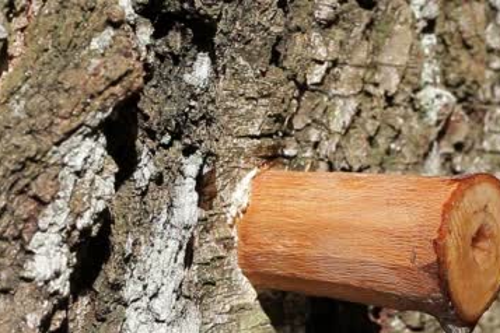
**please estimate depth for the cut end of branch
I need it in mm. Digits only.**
369

